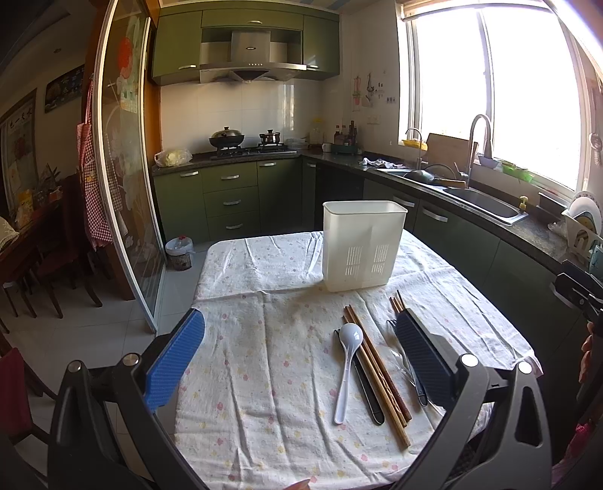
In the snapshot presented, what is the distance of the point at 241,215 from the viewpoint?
197.5 centimetres

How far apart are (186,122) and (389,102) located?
6.110 feet

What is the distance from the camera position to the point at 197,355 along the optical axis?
0.951 feet

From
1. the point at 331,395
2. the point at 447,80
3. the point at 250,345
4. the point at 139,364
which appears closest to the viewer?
the point at 139,364

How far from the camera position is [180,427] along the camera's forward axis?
18.6 cm

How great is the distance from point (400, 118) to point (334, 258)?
5.338 feet

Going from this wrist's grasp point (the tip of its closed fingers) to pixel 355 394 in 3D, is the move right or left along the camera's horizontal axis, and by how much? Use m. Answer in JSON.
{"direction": "right", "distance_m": 0.071}

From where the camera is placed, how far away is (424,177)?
1.04m

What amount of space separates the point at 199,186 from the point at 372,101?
1628mm

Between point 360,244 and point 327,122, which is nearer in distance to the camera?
point 360,244

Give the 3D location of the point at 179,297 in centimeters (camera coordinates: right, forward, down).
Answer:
(-83.5, 143.1, 35.3)

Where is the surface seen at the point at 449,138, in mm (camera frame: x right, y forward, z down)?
(948, 1128, -690)

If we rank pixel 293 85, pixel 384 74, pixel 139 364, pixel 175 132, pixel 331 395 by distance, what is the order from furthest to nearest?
pixel 293 85, pixel 175 132, pixel 384 74, pixel 331 395, pixel 139 364

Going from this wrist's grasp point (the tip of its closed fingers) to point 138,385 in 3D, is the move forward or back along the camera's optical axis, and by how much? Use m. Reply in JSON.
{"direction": "back", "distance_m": 0.076}

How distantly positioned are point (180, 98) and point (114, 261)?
163.1 cm

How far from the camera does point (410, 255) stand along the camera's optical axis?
54.2 cm

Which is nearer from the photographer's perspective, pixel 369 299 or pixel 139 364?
pixel 139 364

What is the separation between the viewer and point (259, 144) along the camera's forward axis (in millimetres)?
2154

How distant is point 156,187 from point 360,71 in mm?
2043

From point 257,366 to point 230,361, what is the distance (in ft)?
0.13

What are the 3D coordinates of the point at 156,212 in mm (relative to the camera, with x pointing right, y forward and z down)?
(-1203, 1673, -295)

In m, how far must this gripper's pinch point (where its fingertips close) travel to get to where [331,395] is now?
0.19

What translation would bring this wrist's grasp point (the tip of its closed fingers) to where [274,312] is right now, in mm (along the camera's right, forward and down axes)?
(-41, 249, 76)

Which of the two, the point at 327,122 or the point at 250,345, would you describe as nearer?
the point at 250,345

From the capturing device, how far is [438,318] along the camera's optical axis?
0.35 m

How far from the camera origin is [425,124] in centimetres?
140.0

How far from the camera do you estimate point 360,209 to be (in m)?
0.41
